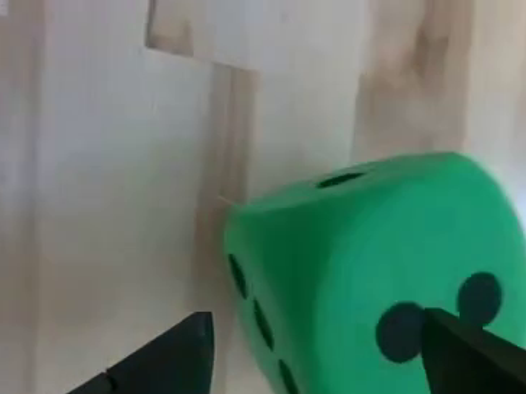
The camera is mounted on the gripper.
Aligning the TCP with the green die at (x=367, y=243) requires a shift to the right.
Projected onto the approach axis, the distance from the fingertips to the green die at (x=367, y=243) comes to 0.8 in.
